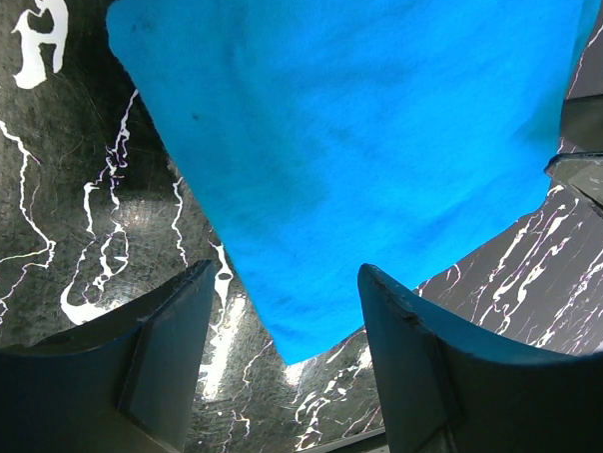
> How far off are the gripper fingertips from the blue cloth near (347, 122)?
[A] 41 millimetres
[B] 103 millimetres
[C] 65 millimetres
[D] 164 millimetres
C
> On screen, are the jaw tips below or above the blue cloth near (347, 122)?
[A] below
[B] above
A
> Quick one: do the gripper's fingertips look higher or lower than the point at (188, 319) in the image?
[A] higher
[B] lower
A
